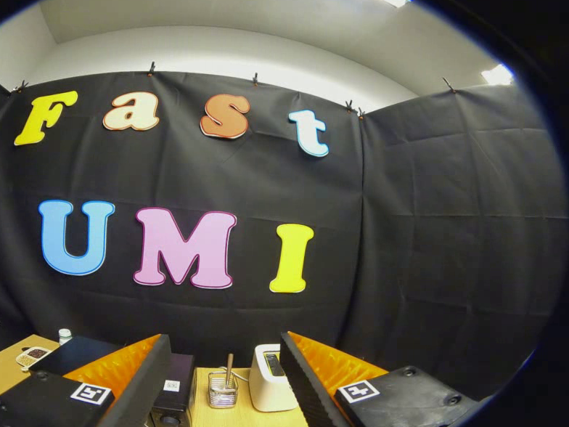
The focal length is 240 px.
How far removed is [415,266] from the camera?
2.719 ft

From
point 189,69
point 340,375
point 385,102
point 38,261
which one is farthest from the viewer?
point 385,102

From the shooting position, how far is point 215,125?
2.934ft

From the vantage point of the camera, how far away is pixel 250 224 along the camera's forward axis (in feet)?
2.880

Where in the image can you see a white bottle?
(64, 336)

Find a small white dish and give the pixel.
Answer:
[33,356]

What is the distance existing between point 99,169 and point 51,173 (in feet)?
0.768

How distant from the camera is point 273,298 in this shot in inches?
34.35

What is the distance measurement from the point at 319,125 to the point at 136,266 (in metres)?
1.072

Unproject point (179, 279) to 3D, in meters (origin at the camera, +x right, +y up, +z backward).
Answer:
(-0.361, -0.266, -0.743)

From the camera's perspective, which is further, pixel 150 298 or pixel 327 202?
pixel 327 202

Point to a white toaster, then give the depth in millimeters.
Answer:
[270, 380], 407 millimeters

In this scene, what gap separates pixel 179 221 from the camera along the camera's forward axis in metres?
0.778

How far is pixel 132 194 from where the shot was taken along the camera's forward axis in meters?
0.725

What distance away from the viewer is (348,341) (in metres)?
0.967

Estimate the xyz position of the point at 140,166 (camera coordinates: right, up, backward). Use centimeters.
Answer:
(-51.7, 21.5, -74.9)

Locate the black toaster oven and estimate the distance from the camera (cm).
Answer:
(173,401), 23.9 cm

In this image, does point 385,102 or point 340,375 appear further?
point 385,102

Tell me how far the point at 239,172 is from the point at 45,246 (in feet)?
2.786

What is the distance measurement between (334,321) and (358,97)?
1.454 meters

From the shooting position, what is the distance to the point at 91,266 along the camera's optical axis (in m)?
0.621
